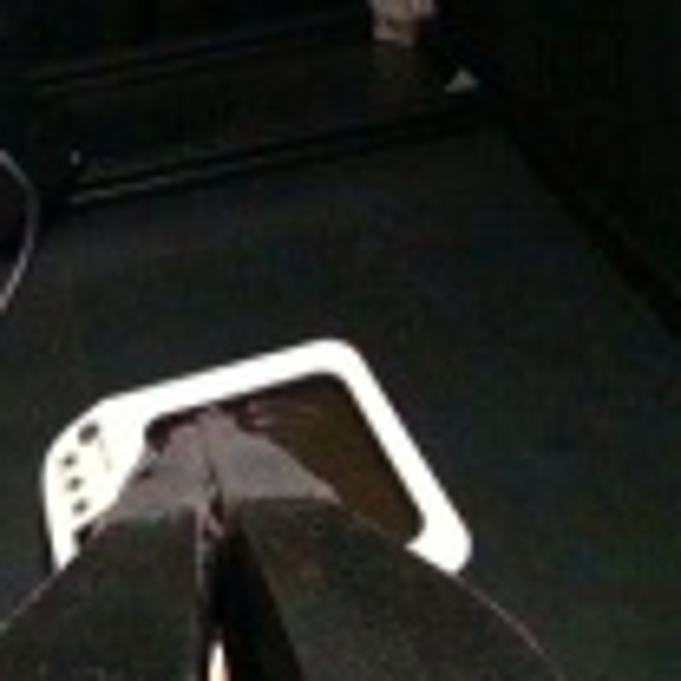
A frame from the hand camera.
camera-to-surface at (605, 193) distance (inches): 27
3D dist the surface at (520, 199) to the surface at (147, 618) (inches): 26
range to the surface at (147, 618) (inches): 4
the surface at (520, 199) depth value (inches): 28
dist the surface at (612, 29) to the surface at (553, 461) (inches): 9
